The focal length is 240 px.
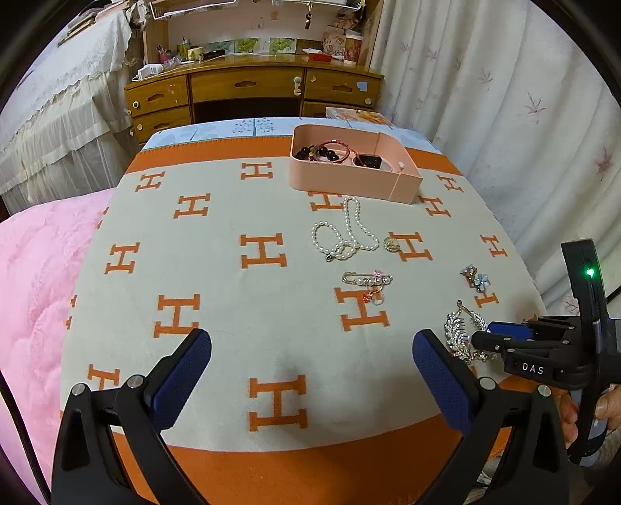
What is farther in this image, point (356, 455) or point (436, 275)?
point (436, 275)

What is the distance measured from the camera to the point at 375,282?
0.771 ft

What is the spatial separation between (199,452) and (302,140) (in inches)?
16.39

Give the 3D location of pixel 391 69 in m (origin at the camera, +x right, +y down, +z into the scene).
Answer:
(0.366, -0.859, 0.748)

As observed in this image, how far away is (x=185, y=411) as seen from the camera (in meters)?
0.15

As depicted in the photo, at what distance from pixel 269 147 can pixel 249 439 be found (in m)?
0.40

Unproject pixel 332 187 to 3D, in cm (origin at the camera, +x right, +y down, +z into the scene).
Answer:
(3.1, -10.0, 30.1)

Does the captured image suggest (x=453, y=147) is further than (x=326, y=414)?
Yes

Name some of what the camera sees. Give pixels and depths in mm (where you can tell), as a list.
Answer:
- pink jewelry box (349,163)
- wooden desk (252,89): 795 mm
- pink quilt (35,280)

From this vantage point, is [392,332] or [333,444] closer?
[333,444]

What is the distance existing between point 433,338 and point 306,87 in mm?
1065

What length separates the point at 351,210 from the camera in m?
0.29

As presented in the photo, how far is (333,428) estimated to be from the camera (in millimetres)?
154

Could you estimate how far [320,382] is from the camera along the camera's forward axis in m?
0.18

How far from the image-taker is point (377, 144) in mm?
367

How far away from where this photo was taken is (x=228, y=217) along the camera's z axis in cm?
26.5

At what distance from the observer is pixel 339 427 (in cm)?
15.5

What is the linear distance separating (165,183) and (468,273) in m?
0.43
